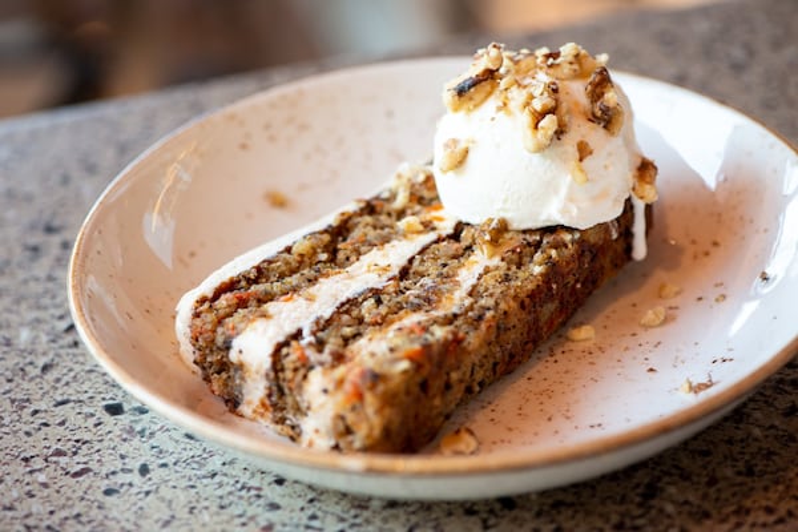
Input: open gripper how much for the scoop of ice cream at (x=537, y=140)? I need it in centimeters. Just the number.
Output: 5.3
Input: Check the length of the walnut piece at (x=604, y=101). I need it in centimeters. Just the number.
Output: 1.7
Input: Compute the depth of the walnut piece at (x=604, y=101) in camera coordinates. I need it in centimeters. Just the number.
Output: 34.7
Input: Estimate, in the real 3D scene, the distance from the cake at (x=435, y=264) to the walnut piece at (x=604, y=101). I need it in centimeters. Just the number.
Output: 5.7
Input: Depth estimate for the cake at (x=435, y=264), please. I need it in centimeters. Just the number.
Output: 34.4
